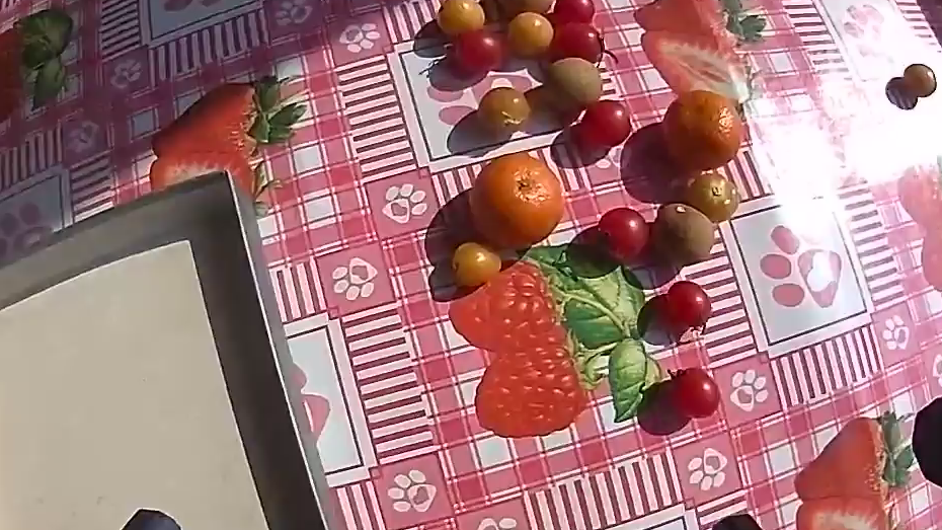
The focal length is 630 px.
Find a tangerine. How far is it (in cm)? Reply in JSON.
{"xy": [516, 200], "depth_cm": 24.5}
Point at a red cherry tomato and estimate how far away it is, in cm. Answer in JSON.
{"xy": [623, 227], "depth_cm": 25.6}
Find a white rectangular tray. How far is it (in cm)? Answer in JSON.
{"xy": [105, 378], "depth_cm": 27.0}
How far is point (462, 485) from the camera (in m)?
0.263
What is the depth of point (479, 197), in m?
0.252
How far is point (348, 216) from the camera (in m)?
0.279
